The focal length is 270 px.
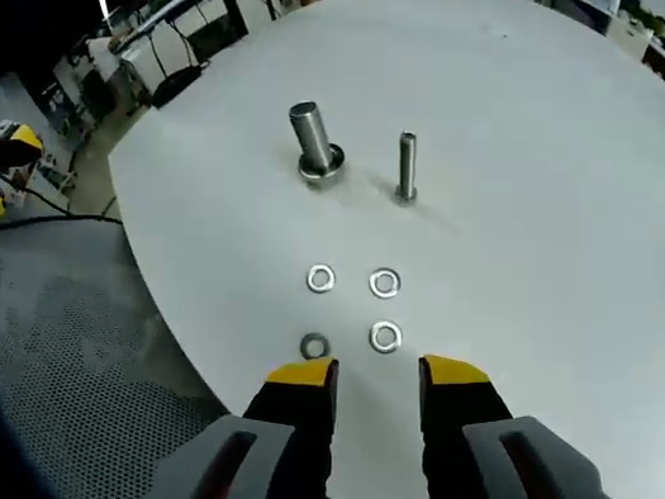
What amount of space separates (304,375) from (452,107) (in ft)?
0.827

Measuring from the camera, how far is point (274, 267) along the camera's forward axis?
18.3 cm

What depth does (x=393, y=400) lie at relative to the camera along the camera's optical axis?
133mm

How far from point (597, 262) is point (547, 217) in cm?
5.7

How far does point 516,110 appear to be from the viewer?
198 mm

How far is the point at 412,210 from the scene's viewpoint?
178mm

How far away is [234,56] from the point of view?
381 mm

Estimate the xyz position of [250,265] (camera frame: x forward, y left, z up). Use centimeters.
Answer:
(18.9, 6.0, -1.2)

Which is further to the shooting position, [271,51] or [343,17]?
[343,17]

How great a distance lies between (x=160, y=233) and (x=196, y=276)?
7.9 cm

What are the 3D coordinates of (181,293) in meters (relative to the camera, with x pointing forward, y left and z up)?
(0.194, 0.125, -0.036)

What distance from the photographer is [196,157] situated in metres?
0.260

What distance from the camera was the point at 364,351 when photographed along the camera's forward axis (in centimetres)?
14.9

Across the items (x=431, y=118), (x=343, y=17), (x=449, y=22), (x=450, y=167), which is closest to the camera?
(x=450, y=167)

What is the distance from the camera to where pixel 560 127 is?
18.0 cm

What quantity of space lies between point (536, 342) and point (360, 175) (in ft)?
0.566

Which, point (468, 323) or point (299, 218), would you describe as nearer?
point (468, 323)

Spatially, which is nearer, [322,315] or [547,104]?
[322,315]

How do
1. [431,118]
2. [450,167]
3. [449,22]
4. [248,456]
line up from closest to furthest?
[248,456]
[450,167]
[431,118]
[449,22]

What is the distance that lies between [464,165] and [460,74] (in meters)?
0.151

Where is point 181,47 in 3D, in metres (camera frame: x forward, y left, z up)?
(1.073, 0.963, 1.173)

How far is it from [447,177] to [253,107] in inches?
9.16

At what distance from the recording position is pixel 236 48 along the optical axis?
1.319 ft
